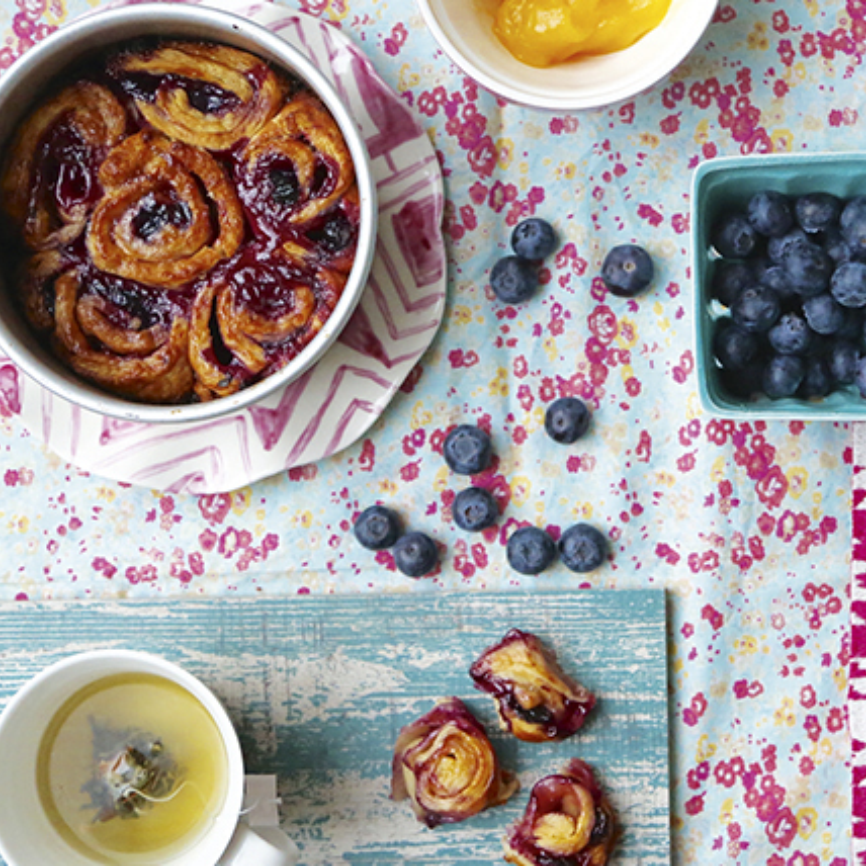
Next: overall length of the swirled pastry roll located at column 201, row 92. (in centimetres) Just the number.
5.4
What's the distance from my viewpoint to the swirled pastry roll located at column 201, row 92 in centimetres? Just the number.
44.7
